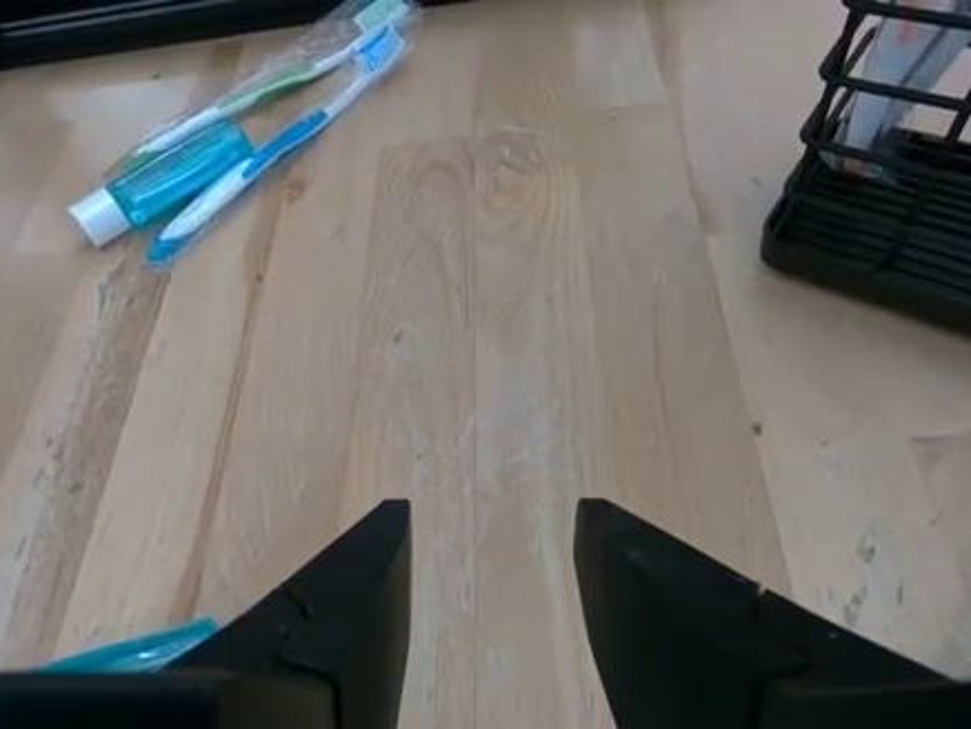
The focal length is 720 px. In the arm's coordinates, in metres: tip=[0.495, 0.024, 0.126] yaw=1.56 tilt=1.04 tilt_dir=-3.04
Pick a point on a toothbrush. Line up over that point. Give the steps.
Toothbrush: pixel (378, 56)
Spot straight below the gripper: (537, 726)
Error right in the picture ≈ -0.052 m
Error up in the picture ≈ 0.332 m
Picture right, in the arm's axes = (cos(yaw), sin(yaw)) = (cos(1.56), sin(1.56)) = (0.011, 1.000)
Picture up, in the arm's axes = (-sin(yaw), cos(yaw)) = (-1.000, 0.011)
Move = error right × picture right + error up × picture up = -0.052 × (0.011, 1.000) + 0.332 × (-1.000, 0.011) = (-0.333, -0.048) m
Target = tip + move = (0.495, 0.024) + (-0.333, -0.048) = (0.162, -0.024) m
Length of the move = √((-0.333)² + (-0.048)²) = 0.336 m
Already lined up (within 0.02 m)? 0.336 ≥ 0.02, so no
